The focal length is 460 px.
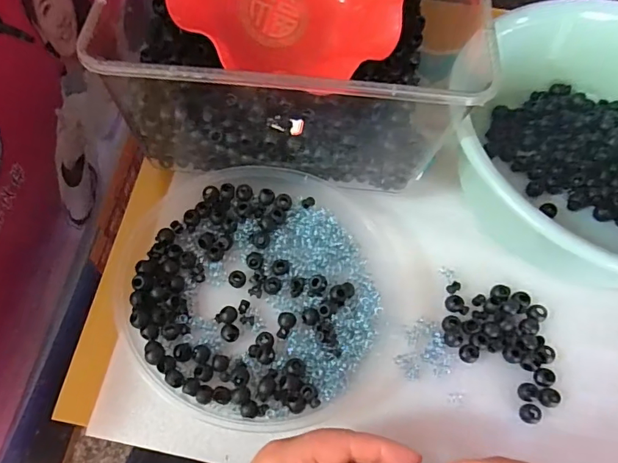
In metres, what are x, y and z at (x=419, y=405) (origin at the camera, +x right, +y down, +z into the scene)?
(0.089, 0.146, 0.376)

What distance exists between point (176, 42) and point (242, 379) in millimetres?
325

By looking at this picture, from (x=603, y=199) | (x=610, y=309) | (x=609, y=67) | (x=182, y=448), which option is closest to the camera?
(x=182, y=448)

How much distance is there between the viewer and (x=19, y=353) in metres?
0.536

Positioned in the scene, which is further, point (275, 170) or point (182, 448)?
point (275, 170)

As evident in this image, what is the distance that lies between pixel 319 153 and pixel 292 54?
0.505 feet

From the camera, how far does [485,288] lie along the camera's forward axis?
433 mm

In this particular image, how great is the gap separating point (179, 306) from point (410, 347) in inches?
7.93

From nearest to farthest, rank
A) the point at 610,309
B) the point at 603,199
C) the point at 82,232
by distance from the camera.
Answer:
the point at 610,309, the point at 603,199, the point at 82,232

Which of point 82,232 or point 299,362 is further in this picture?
point 82,232

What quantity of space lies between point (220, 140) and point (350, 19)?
0.216 meters

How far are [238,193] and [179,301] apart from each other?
11.6 centimetres

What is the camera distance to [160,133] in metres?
0.399

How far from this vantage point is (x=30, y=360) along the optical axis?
56.0cm

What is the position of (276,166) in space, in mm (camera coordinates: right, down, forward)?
(-33, -56, 429)

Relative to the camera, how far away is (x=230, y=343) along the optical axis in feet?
1.220

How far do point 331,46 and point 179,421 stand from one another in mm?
402

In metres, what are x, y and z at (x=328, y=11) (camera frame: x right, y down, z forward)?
(0.015, -0.227, 0.527)

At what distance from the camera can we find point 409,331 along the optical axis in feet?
1.322

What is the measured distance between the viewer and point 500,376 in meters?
0.392

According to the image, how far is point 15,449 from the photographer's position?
55.4cm

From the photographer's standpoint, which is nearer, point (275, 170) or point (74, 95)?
point (275, 170)

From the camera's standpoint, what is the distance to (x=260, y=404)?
0.342 metres
